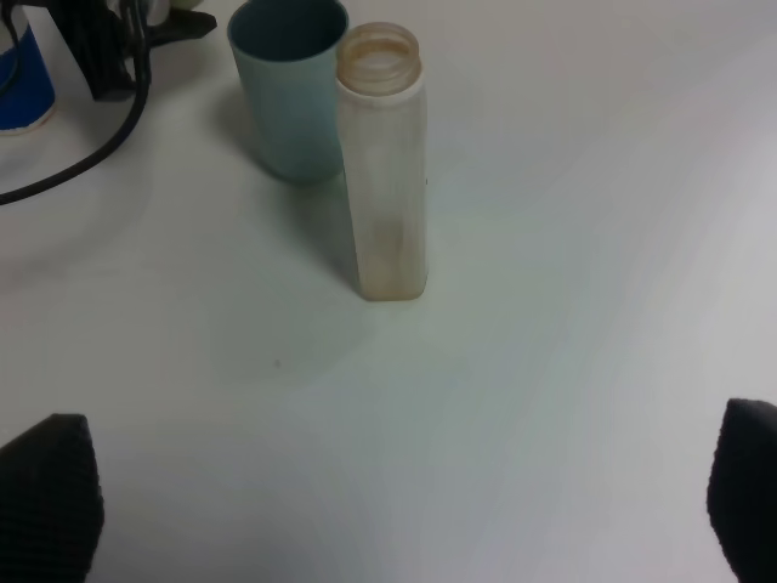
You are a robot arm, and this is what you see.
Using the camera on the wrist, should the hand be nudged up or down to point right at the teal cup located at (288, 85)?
That's a move up.
